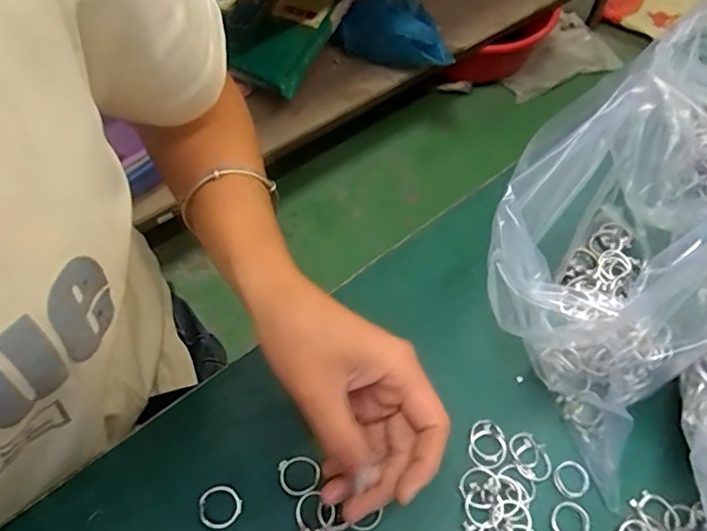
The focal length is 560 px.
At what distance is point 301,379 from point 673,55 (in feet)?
1.197

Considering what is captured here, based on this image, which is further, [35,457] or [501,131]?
[501,131]

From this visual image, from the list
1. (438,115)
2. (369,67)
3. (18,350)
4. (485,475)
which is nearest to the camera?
(18,350)

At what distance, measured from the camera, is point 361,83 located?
1279 millimetres

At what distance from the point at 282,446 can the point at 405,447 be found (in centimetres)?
8.4

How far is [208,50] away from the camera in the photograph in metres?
0.321

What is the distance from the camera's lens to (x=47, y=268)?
20.8 centimetres

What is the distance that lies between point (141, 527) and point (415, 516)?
0.489ft

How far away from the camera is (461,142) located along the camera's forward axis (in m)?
1.390

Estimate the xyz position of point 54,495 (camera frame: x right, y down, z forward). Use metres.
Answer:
(-0.168, 0.129, 0.317)

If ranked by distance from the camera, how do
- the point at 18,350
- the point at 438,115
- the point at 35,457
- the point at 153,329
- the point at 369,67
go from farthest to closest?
the point at 438,115 > the point at 369,67 > the point at 153,329 > the point at 35,457 > the point at 18,350

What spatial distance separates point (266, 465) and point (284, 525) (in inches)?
1.31

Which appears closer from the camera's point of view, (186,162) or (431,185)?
(186,162)

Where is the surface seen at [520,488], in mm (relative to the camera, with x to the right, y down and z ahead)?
(94, 126, 314)

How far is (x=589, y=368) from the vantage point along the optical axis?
0.344 meters

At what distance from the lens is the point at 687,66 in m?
0.402

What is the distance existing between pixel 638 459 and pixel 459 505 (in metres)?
0.116

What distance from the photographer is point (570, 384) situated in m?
0.348

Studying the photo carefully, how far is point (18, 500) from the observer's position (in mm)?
295

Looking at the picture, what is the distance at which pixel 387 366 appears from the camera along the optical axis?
26.9 cm

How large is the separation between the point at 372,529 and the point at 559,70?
144.9 cm

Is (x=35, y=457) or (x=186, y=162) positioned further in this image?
(x=186, y=162)

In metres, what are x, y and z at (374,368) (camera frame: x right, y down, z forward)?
(0.010, 0.049, 0.269)
